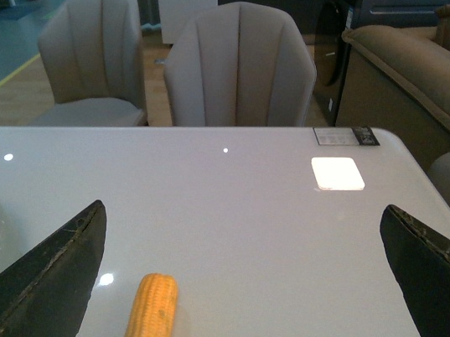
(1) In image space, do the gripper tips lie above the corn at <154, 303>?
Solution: yes
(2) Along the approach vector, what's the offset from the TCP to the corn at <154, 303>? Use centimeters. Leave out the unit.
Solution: 15.9
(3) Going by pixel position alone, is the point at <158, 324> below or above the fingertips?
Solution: below
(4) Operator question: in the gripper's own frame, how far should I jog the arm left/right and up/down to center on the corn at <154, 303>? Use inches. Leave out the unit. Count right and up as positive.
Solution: -3.1, -11.1
